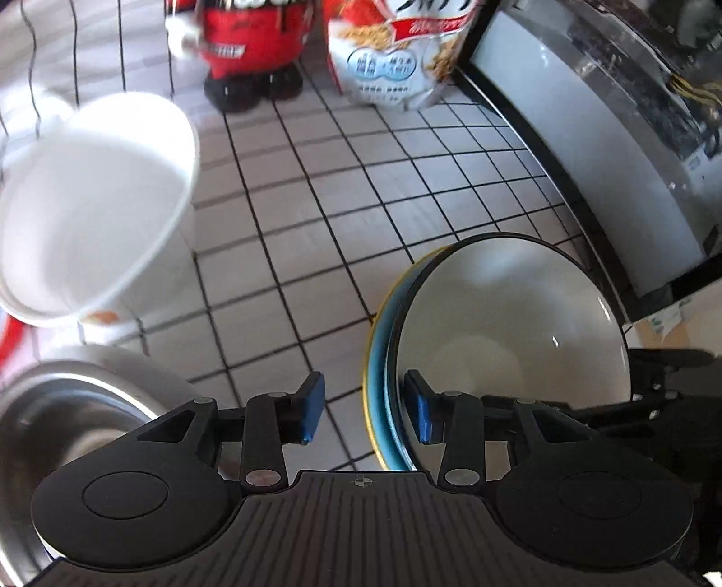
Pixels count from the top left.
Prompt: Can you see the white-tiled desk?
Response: yes

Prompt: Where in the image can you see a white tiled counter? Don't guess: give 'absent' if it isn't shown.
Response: (361, 190)

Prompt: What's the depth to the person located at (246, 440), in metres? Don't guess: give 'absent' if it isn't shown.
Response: absent

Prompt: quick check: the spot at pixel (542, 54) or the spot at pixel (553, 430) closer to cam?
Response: the spot at pixel (553, 430)

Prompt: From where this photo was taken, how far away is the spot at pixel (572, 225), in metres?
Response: approx. 0.311 m

